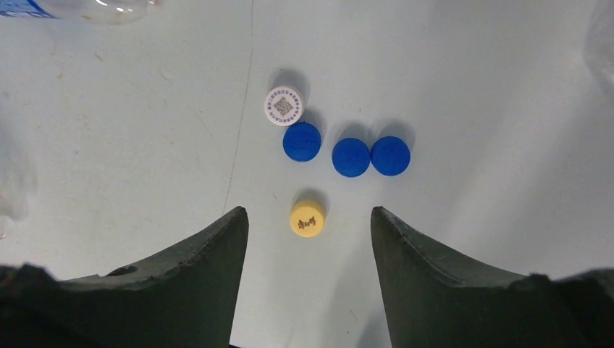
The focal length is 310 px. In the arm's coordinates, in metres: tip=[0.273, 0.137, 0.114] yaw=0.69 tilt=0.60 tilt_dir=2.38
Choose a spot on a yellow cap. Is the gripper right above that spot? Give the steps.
Yellow cap: at (308, 217)
Going straight down, the gripper lands at: (320, 157)
Gap right in the image ≈ -0.010 m
Gap up in the image ≈ -0.049 m
Image right, in the arm's axes = (cos(yaw), sin(yaw)) = (cos(0.69), sin(0.69)) = (0.771, 0.637)
Image up, in the arm's axes = (-sin(yaw), cos(yaw)) = (-0.637, 0.771)
Move = gap right · image right + gap up · image up = -0.010 · (0.771, 0.637) + (-0.049) · (-0.637, 0.771) = (0.024, -0.044) m
Target = tip + move = (0.273, 0.137) + (0.024, -0.044) = (0.297, 0.093) m
Length of the move = √(0.024² + (-0.044)²) = 0.050 m
Lined up (within 0.02 m)? 0.050 ≥ 0.02, so no
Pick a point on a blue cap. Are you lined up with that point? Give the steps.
Blue cap: at (350, 151)
Going straight down, the gripper lands at: (320, 157)
Gap right in the image ≈ 0.024 m
Gap up in the image ≈ 0.007 m
Image right, in the arm's axes = (cos(yaw), sin(yaw)) = (cos(0.69), sin(0.69)) = (0.771, 0.637)
Image up, in the arm's axes = (-sin(yaw), cos(yaw)) = (-0.637, 0.771)
Move = gap right · image right + gap up · image up = 0.024 · (0.771, 0.637) + 0.007 · (-0.637, 0.771) = (0.014, 0.021) m
Target = tip + move = (0.273, 0.137) + (0.014, 0.021) = (0.287, 0.158) m
Length of the move = √(0.014² + 0.021²) = 0.025 m
Lined up (within 0.02 m)? 0.025 ≥ 0.02, so no
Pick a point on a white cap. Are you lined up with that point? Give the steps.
White cap: at (284, 101)
Going straight down, the gripper lands at: (320, 157)
Gap right in the image ≈ -0.026 m
Gap up in the image ≈ 0.046 m
Image right, in the arm's axes = (cos(yaw), sin(yaw)) = (cos(0.69), sin(0.69)) = (0.771, 0.637)
Image up, in the arm's axes = (-sin(yaw), cos(yaw)) = (-0.637, 0.771)
Move = gap right · image right + gap up · image up = -0.026 · (0.771, 0.637) + 0.046 · (-0.637, 0.771) = (-0.049, 0.019) m
Target = tip + move = (0.273, 0.137) + (-0.049, 0.019) = (0.224, 0.156) m
Length of the move = √((-0.049)² + 0.019²) = 0.053 m
Lined up (within 0.02 m)? 0.053 ≥ 0.02, so no
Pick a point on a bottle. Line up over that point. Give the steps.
Bottle: at (88, 14)
Going straight down, the gripper lands at: (320, 157)
Gap right in the image ≈ -0.153 m
Gap up in the image ≈ 0.104 m
Image right, in the arm's axes = (cos(yaw), sin(yaw)) = (cos(0.69), sin(0.69)) = (0.771, 0.637)
Image up, in the arm's axes = (-sin(yaw), cos(yaw)) = (-0.637, 0.771)
Move = gap right · image right + gap up · image up = -0.153 · (0.771, 0.637) + 0.104 · (-0.637, 0.771) = (-0.184, -0.017) m
Target = tip + move = (0.273, 0.137) + (-0.184, -0.017) = (0.089, 0.120) m
Length of the move = √((-0.184)² + (-0.017)²) = 0.185 m
Lined up to begin with (within 0.02 m)? 0.185 ≥ 0.02, so no
